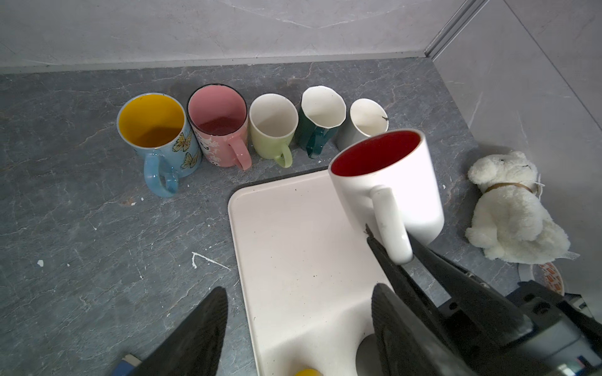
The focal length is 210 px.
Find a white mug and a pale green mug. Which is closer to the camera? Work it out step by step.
White mug: at (381, 173), depth ≈ 13.2 cm
Pale green mug: at (272, 111), depth ≈ 38.3 cm
Depths: 13.2 < 38.3
Closer: white mug
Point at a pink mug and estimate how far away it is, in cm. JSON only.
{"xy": [216, 108], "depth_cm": 35.7}
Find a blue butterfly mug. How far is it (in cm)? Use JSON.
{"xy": [153, 127], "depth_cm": 33.3}
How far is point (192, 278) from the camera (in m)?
0.338
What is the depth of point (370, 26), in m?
0.564
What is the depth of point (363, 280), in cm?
39.6
